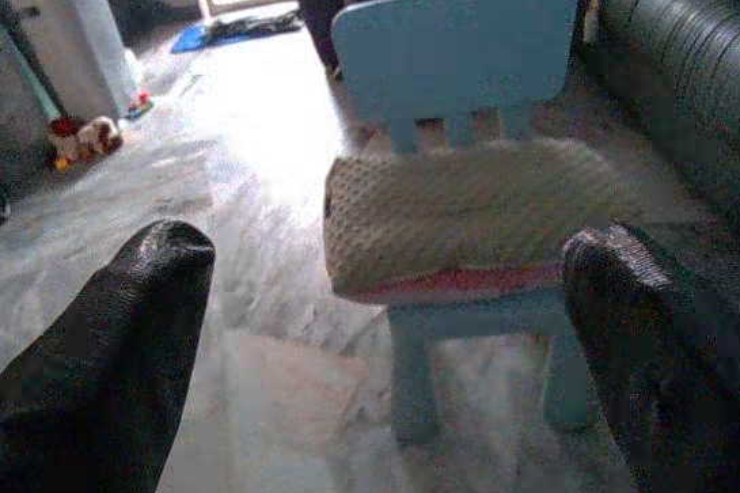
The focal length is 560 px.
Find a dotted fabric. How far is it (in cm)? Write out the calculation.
Position in the image: (500, 205)
Edges: (324, 230), (617, 179)
Apparent size = sqrt((617 - 324)^2 + (230 - 179)^2) = 297 px
Actual size: about 41.5 cm
Distance from the camera = focal length * actual size / apparent size = 560 * 41.5 / 297 = 78.2 cm
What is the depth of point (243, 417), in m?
1.04
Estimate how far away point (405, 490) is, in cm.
89.5
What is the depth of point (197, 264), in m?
0.09
